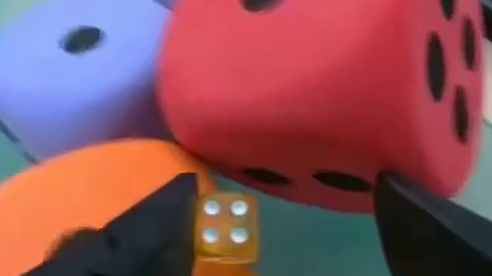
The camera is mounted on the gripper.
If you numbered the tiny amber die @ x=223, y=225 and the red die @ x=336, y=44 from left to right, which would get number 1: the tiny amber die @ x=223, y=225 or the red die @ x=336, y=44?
the tiny amber die
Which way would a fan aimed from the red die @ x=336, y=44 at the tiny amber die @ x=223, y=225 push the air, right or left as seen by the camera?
left
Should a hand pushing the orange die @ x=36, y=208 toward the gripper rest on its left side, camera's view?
yes
